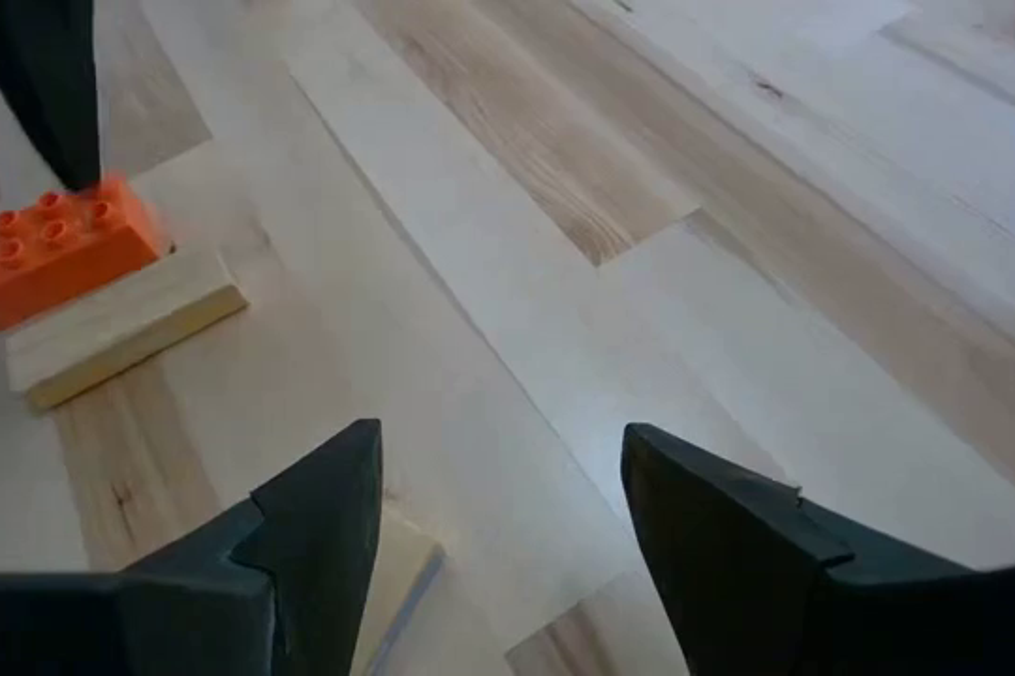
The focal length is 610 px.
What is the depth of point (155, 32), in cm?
30.1
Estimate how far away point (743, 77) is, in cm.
23.1
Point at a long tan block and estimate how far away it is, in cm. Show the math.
Pixel: (79, 344)
Endpoints: (9, 380), (228, 270)
Size in pixels = √((228 − 9)² + (380 − 270)²) = 245 px
Actual size ≈ 7.6 cm
Depth = focal length × actual size / size in pixels = 610 × 7.6 / 245 = 18.9 cm
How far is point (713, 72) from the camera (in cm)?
23.5
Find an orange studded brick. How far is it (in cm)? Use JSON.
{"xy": [59, 246], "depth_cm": 20.7}
